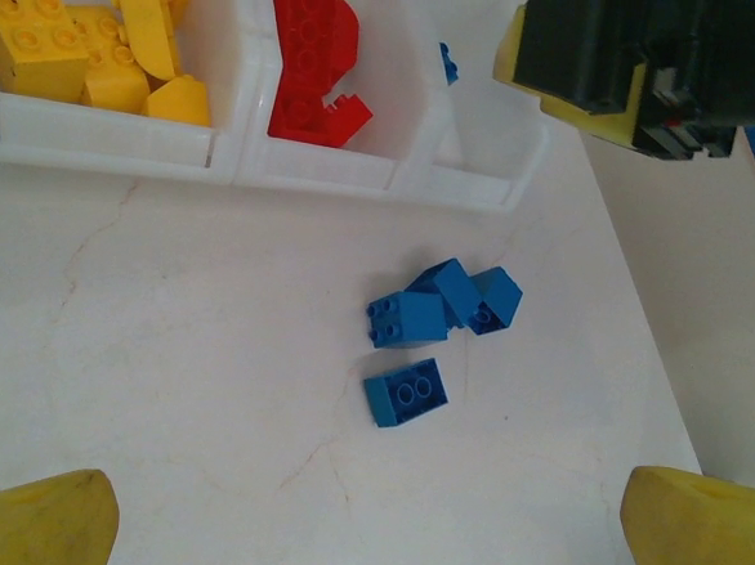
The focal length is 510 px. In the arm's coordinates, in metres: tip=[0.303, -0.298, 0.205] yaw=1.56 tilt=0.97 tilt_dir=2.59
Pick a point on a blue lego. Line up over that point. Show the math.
Blue lego: pixel (402, 394)
Going straight down, the gripper lands at: (132, 490)
Offset right in the picture ≈ 0.151 m
Offset up in the picture ≈ 0.057 m
Picture right, in the arm's axes = (cos(yaw), sin(yaw)) = (cos(1.56), sin(1.56)) = (0.011, 1.000)
Picture up, in the arm's axes = (-sin(yaw), cos(yaw)) = (-1.000, 0.011)
Move = offset right × picture right + offset up × picture up = 0.151 × (0.011, 1.000) + 0.057 × (-1.000, 0.011) = (-0.055, 0.152) m
Goal = tip + move = (0.303, -0.298) + (-0.055, 0.152) = (0.248, -0.146) m
Distance to move = √((-0.055)² + 0.152²) = 0.162 m
Lined up already (within 0.02 m)? 0.162 ≥ 0.02, so no
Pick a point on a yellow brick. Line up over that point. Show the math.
Yellow brick: pixel (36, 55)
Going straight down, the gripper lands at: (132, 490)
Offset right in the picture ≈ -0.074 m
Offset up in the picture ≈ 0.181 m
Picture right, in the arm's axes = (cos(yaw), sin(yaw)) = (cos(1.56), sin(1.56)) = (0.011, 1.000)
Picture up, in the arm's axes = (-sin(yaw), cos(yaw)) = (-1.000, 0.011)
Move = offset right × picture right + offset up × picture up = -0.074 × (0.011, 1.000) + 0.181 × (-1.000, 0.011) = (-0.182, -0.072) m
Goal = tip + move = (0.303, -0.298) + (-0.182, -0.072) = (0.121, -0.370) m
Distance to move = √((-0.182)² + (-0.072)²) = 0.196 m
Lined up already (within 0.02 m)? 0.196 ≥ 0.02, so no
